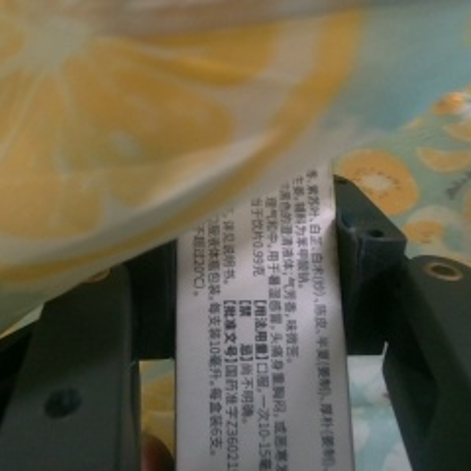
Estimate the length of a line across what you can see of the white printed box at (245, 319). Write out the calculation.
Real size ≈ 3.3 cm
Endpoints: (176, 322), (339, 317)
Apparent size = √((339 − 176)² + (322 − 317)²) = 163 px
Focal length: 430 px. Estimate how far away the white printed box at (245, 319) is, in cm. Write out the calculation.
Distance from the camera = focal length × real size ÷ apparent size = 430 × 3.3 ÷ 163 = 8.7 cm
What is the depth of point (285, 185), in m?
0.094
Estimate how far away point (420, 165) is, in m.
0.245
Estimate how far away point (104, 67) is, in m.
0.071
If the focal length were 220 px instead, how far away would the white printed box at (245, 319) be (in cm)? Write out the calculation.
Distance from the camera = focal length × real size ÷ apparent size = 220 × 3.3 ÷ 163 = 4.5 cm
